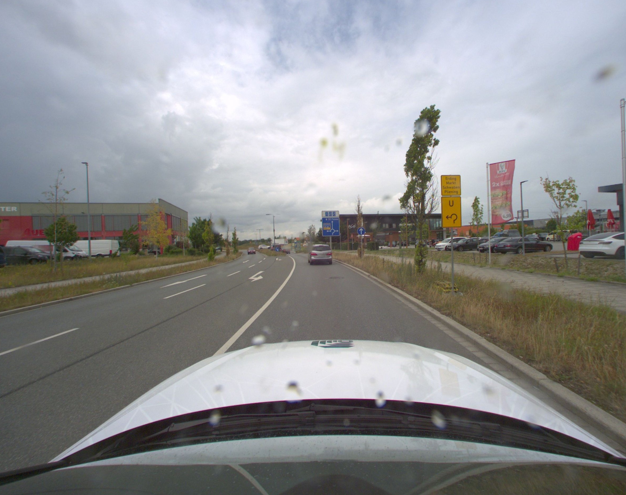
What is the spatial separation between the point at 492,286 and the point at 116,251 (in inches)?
1553

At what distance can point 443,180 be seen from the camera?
7145 millimetres

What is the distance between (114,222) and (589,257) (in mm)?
74580

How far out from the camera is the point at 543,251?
20674mm

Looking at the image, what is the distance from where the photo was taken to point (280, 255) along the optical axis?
38866 mm

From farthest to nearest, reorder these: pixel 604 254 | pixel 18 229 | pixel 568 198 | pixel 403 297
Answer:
pixel 18 229
pixel 604 254
pixel 568 198
pixel 403 297

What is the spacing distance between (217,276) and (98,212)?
59680 mm

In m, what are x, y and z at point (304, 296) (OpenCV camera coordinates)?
(-0.22, 1.43, 7.60)

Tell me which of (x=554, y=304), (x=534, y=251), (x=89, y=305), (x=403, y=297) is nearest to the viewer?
(x=554, y=304)

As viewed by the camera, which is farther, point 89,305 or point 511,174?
point 511,174

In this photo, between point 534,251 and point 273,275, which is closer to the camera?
point 273,275

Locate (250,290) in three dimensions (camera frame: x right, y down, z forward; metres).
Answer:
(-2.14, 1.48, 9.14)

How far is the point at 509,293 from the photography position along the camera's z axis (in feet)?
20.2

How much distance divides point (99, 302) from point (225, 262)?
19972 mm

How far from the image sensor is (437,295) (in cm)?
635

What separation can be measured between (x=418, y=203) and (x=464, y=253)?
20.3 m

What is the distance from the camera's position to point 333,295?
7695 mm

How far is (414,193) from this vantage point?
915 cm

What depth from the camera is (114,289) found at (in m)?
11.5

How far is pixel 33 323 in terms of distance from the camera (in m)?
6.40

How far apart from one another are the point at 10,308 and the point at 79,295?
1.92 meters

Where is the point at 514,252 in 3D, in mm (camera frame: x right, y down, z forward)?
(18900, 497, 22806)

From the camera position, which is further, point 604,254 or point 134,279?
point 604,254
